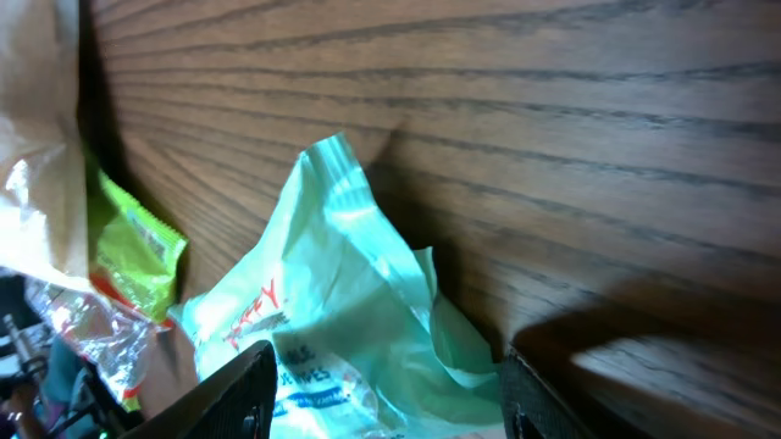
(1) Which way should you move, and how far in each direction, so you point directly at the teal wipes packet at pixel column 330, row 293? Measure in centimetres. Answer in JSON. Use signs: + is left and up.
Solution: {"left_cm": 1.3, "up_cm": 1.7}
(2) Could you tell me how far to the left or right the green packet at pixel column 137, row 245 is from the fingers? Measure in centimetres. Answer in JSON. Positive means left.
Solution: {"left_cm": 14.4}
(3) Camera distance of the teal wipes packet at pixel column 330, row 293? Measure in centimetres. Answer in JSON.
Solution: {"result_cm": 9.2}
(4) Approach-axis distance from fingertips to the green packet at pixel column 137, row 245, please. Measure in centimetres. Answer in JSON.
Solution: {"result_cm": 12.5}
